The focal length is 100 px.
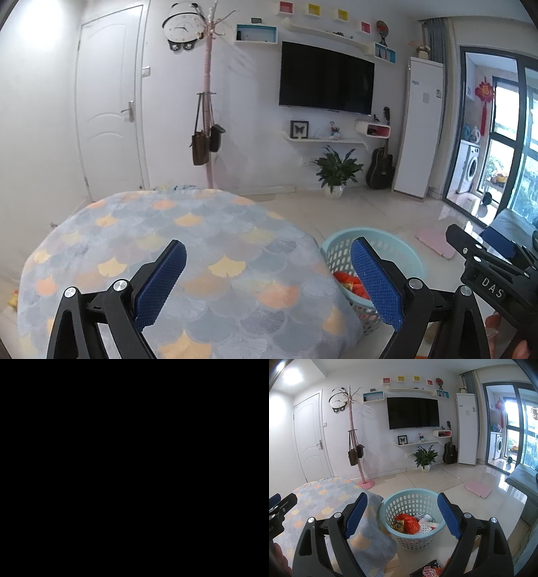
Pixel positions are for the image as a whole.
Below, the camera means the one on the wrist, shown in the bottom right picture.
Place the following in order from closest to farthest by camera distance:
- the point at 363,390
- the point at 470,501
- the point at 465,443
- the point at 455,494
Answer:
the point at 470,501, the point at 455,494, the point at 363,390, the point at 465,443

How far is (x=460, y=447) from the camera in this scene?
207.5 cm

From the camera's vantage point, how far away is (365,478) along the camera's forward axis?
1.982 metres

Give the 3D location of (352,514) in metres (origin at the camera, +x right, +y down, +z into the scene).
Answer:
(-0.040, 0.037, 0.069)

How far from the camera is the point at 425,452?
1931 millimetres

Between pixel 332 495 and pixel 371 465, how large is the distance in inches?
64.62

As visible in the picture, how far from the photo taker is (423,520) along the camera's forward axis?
42.2cm

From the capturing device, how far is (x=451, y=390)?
178.5 centimetres

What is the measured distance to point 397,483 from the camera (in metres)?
1.808

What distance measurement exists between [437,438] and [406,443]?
732mm

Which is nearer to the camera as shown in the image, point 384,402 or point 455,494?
point 455,494

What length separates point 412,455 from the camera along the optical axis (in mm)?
2113

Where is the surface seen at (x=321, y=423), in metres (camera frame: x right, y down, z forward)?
(-1.566, -0.841, 1.372)

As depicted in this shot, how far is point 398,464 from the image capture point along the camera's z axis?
2096mm

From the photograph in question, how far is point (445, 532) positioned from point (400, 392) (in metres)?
2.135

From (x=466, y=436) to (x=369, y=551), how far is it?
243.7cm

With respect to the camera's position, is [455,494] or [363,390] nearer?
[455,494]
